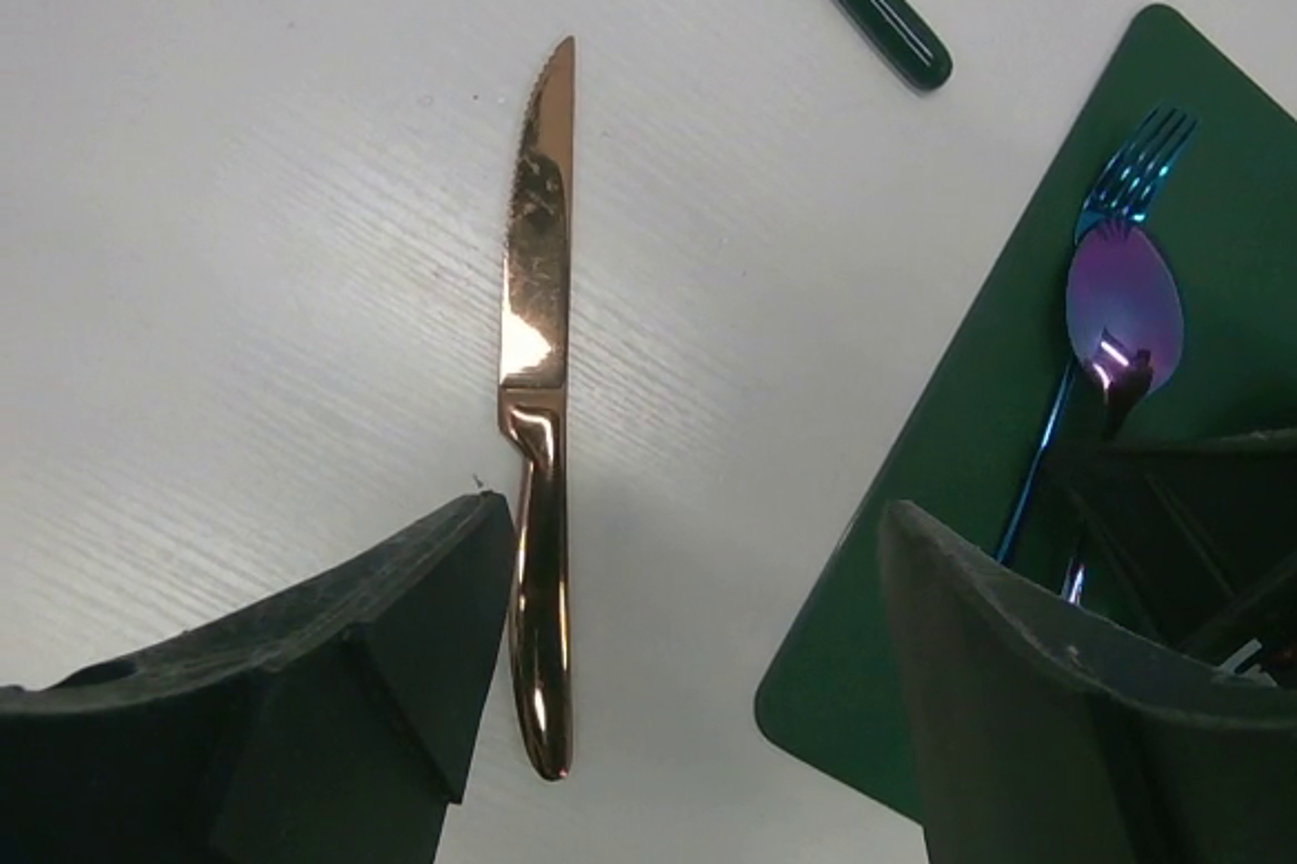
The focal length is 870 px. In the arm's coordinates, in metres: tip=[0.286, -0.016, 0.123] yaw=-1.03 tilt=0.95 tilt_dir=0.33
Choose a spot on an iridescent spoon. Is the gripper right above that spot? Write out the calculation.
Iridescent spoon: at (1122, 296)
Spot straight below the gripper: (602, 481)
Gap right in the image ≈ 0.173 m
Gap up in the image ≈ 0.062 m
Image right, in the arm's axes = (cos(yaw), sin(yaw)) = (cos(-1.03), sin(-1.03)) = (0.515, -0.857)
Image up, in the arm's axes = (-sin(yaw), cos(yaw)) = (0.857, 0.515)
Move = gap right · image right + gap up · image up = 0.173 · (0.515, -0.857) + 0.062 · (0.857, 0.515) = (0.142, -0.116) m
Target = tip + move = (0.286, -0.016) + (0.142, -0.116) = (0.428, -0.132) m
Distance to move = √(0.142² + (-0.116)²) = 0.183 m
Lined up (within 0.02 m)? 0.183 ≥ 0.02, so no
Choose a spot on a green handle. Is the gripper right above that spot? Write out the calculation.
Green handle: at (876, 7)
Spot straight below the gripper: (602, 481)
Gap right in the image ≈ 0.084 m
Gap up in the image ≈ 0.152 m
Image right, in the arm's axes = (cos(yaw), sin(yaw)) = (cos(-1.03), sin(-1.03)) = (0.515, -0.857)
Image up, in the arm's axes = (-sin(yaw), cos(yaw)) = (0.857, 0.515)
Move = gap right · image right + gap up · image up = 0.084 · (0.515, -0.857) + 0.152 · (0.857, 0.515) = (0.174, 0.006) m
Target = tip + move = (0.286, -0.016) + (0.174, 0.006) = (0.460, -0.010) m
Distance to move = √(0.174² + 0.006²) = 0.174 m
Lined up (within 0.02 m)? 0.174 ≥ 0.02, so no
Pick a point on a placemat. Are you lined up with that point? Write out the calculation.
Placemat: at (1295, 265)
Spot straight below the gripper: (602, 481)
Gap right in the image ≈ 0.265 m
Gap up in the image ≈ 0.081 m
Image right, in the arm's axes = (cos(yaw), sin(yaw)) = (cos(-1.03), sin(-1.03)) = (0.515, -0.857)
Image up, in the arm's axes = (-sin(yaw), cos(yaw)) = (0.857, 0.515)
Move = gap right · image right + gap up · image up = 0.265 · (0.515, -0.857) + 0.081 · (0.857, 0.515) = (0.206, -0.185) m
Target = tip + move = (0.286, -0.016) + (0.206, -0.185) = (0.492, -0.201) m
Distance to move = √(0.206² + (-0.185)²) = 0.277 m
Lined up (within 0.02 m)? 0.277 ≥ 0.02, so no
